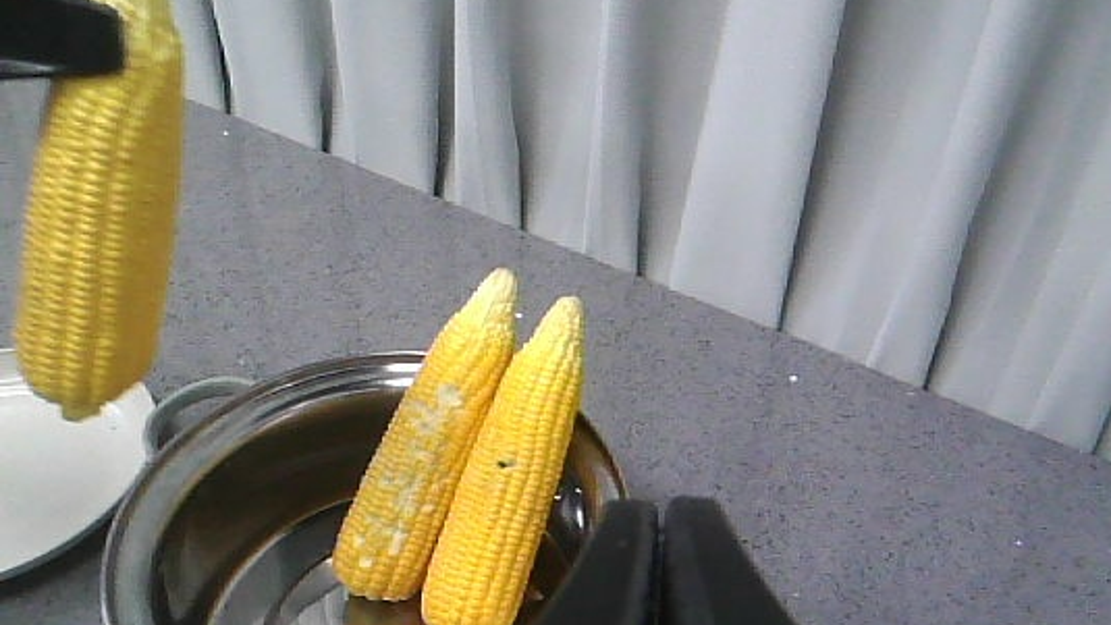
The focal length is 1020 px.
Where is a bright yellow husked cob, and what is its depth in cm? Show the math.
Pixel: (399, 507)
Edge pixels: (366, 594), (494, 270)
Apparent span = √((494 - 366)² + (594 - 270)²) = 348 px
Actual span ≈ 17.8 cm
Depth = focal length × actual span / apparent span = 1020 × 17.8 / 348 = 52.2 cm
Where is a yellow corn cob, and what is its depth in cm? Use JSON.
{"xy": [98, 237], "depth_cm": 30.3}
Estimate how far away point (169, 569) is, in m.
0.480
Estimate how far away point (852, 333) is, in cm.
81.0
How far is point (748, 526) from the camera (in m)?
0.670
